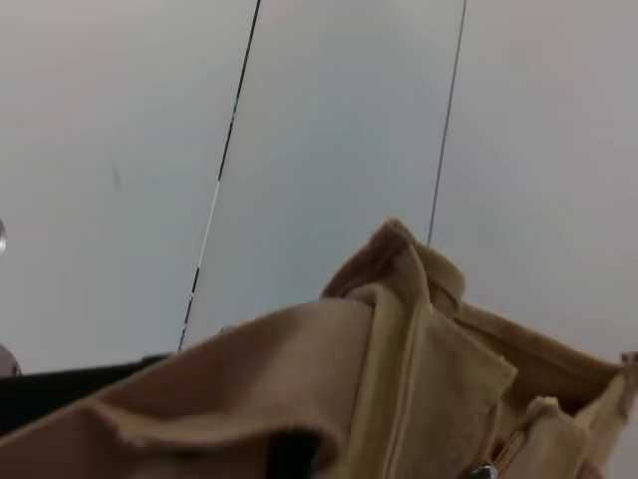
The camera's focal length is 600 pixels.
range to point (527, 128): 61.2 cm
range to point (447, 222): 64.2 cm
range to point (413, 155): 68.4 cm
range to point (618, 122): 55.5 cm
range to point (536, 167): 59.5 cm
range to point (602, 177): 55.2 cm
